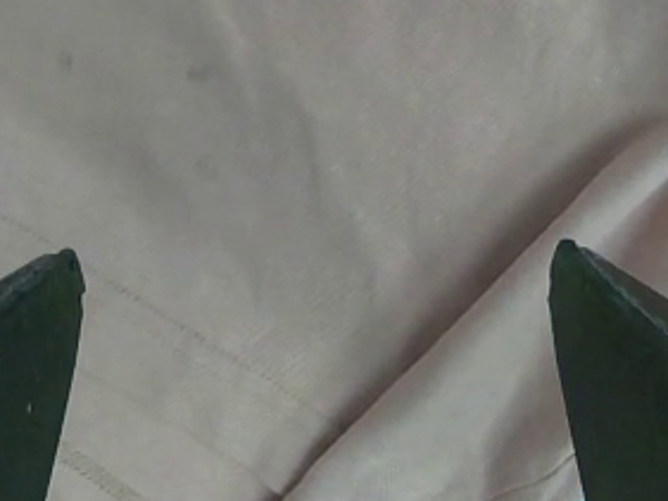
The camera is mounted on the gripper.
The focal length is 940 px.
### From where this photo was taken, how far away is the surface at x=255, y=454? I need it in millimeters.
~268 mm

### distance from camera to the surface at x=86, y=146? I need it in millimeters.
~236 mm

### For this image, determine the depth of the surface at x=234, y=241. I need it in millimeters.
~245 mm

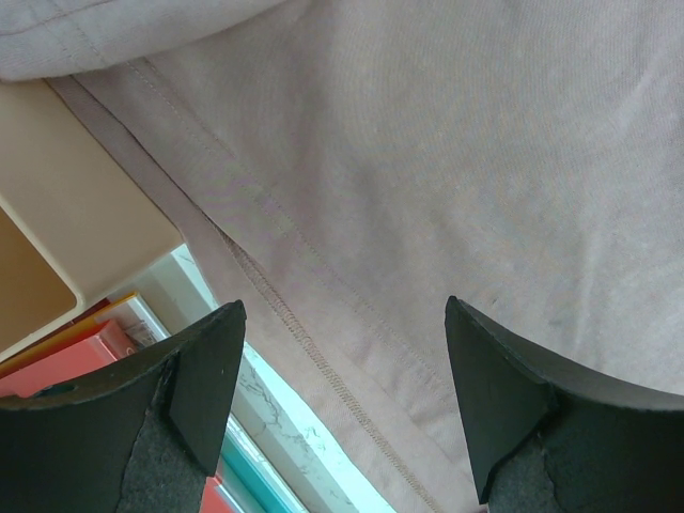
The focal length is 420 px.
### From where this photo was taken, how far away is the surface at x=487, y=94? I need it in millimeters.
~160 mm

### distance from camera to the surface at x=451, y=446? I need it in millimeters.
~223 mm

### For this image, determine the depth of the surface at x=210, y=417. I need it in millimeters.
~111 mm

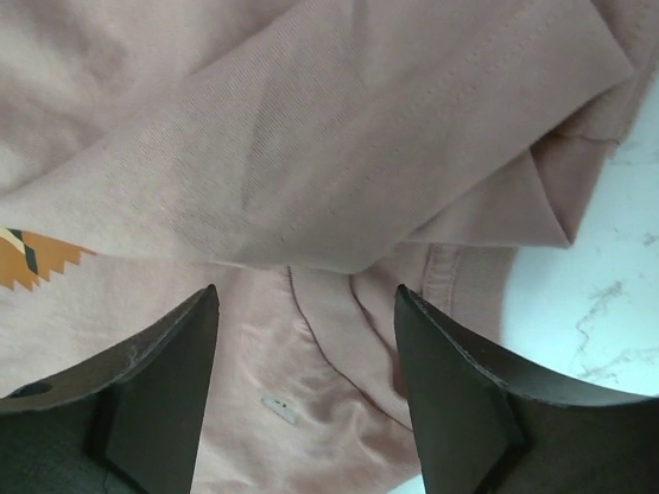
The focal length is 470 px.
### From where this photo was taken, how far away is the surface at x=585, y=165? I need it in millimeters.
~119 mm

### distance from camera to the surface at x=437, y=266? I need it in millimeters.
~159 mm

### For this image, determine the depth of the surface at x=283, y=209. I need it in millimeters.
~130 mm

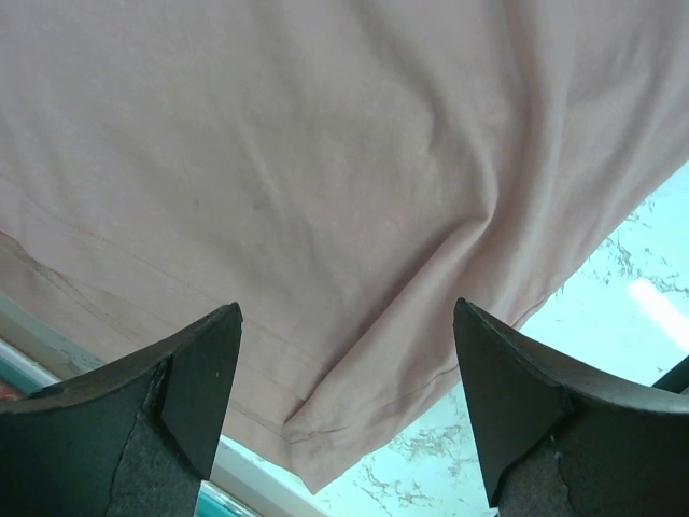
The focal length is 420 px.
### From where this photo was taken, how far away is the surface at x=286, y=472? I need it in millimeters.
~275 mm

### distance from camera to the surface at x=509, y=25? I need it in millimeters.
~206 mm

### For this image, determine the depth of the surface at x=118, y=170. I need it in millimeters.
~223 mm

